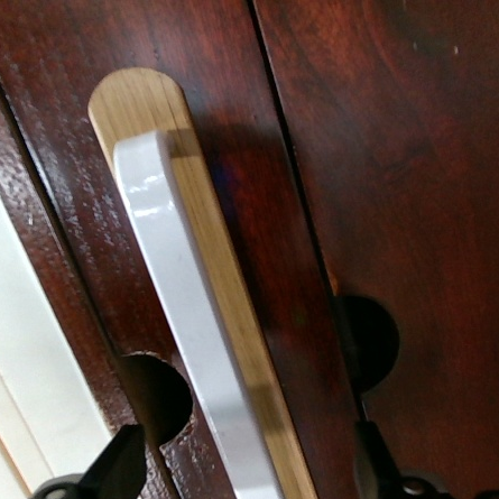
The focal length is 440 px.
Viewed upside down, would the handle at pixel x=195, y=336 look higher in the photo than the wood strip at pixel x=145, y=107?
yes
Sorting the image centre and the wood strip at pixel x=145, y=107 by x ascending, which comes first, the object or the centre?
the object
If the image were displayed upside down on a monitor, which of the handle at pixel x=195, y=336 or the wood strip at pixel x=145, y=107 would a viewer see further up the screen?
the handle
